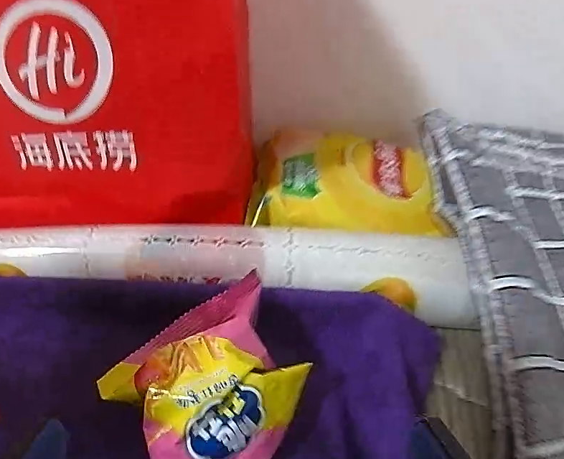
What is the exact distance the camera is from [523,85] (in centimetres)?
34.5

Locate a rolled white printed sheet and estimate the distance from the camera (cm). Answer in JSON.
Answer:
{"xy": [120, 255], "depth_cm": 25.3}

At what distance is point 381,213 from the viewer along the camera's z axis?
0.312 meters

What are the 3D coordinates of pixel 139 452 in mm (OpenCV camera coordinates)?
(-73, 114, 199)

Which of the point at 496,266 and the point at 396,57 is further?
the point at 396,57

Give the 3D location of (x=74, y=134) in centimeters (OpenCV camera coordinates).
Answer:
(-13.0, -6.5, 25.8)

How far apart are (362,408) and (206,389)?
8.6cm

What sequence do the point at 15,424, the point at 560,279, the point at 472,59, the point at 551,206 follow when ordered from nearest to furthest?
the point at 15,424
the point at 560,279
the point at 551,206
the point at 472,59

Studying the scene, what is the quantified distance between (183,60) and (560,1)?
12.54 inches

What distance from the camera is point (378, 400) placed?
0.691ft

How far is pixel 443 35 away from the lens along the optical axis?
32.4 cm

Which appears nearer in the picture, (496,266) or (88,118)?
(496,266)

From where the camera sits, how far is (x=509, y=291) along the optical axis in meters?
0.206

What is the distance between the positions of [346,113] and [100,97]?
0.689 feet

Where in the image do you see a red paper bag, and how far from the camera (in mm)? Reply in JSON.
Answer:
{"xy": [85, 97], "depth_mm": 239}

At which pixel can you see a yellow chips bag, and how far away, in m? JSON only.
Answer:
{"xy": [343, 183], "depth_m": 0.322}

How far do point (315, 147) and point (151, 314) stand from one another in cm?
18.0

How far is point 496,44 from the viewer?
0.324 metres

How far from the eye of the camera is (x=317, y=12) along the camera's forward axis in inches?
12.53

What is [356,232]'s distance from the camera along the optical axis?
0.278 m
